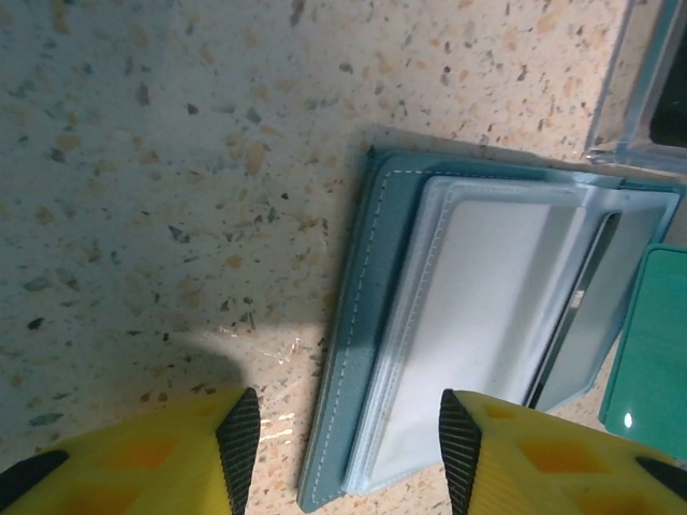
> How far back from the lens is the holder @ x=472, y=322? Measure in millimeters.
112 millimeters
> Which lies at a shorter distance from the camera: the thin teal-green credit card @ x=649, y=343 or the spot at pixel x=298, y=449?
The spot at pixel x=298, y=449
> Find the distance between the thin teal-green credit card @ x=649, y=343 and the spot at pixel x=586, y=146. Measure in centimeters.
9.6 centimeters
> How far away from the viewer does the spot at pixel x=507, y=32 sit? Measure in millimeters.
90 millimeters
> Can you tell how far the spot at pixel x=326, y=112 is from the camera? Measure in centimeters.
7.7 centimeters
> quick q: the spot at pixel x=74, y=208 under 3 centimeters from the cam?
No
